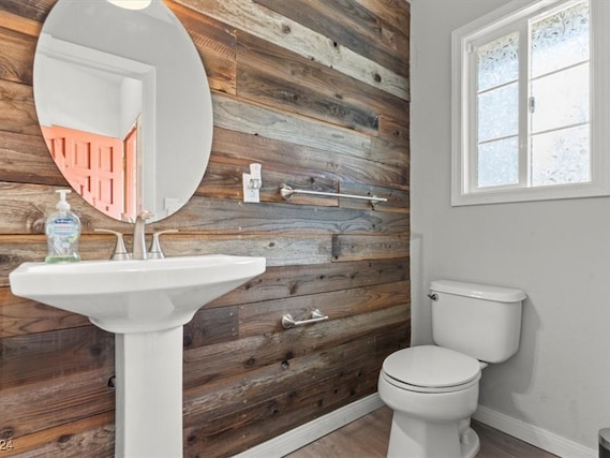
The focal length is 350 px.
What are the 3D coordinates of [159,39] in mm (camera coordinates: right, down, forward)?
(-512, -664, 1229)

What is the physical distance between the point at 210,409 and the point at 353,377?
0.80 meters

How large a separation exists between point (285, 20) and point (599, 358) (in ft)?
6.36

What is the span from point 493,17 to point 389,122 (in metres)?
0.68

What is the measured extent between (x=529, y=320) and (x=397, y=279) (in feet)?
2.17

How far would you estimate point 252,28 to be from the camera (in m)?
1.45

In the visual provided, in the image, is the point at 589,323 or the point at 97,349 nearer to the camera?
the point at 97,349

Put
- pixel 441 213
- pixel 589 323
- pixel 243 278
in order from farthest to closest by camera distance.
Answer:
pixel 441 213
pixel 589 323
pixel 243 278

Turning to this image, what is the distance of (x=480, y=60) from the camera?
1.91 m

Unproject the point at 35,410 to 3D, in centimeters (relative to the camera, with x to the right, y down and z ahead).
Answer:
(-77, 52, 100)

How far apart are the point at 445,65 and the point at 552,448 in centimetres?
194

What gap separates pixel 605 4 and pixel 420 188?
107 cm

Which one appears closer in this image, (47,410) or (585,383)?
(47,410)

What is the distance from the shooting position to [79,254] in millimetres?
1055

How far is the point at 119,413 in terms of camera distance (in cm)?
104

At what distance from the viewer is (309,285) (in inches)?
65.0

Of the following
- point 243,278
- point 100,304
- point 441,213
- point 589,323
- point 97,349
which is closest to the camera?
point 100,304

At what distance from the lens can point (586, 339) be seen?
1509 mm

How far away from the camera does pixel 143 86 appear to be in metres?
1.22

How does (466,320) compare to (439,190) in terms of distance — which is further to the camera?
(439,190)

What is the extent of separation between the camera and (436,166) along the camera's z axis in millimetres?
2044

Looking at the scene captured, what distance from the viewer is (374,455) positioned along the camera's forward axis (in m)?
1.56

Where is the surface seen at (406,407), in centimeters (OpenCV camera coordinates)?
(37, 65, 131)
